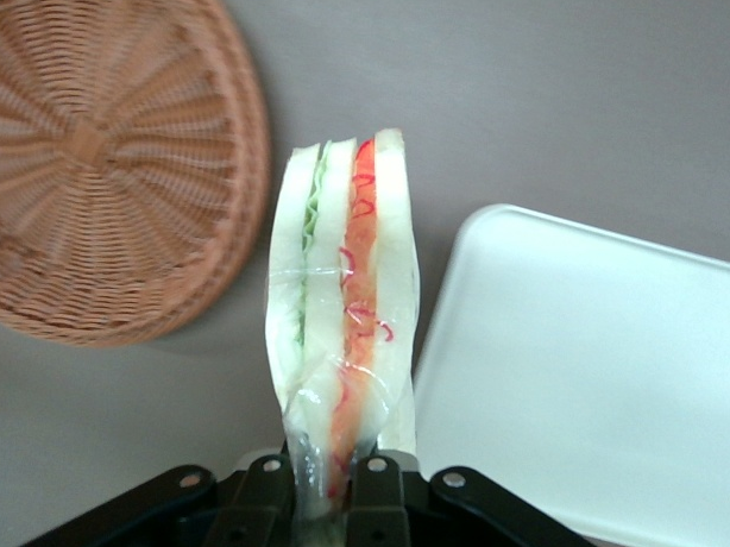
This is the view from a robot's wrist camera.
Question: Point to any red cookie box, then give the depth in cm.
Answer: The camera can't see the red cookie box from here.

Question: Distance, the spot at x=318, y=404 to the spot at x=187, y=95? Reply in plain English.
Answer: It comes to 28.3 cm.

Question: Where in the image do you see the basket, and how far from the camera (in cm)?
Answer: x=120, y=168, 35.2 cm

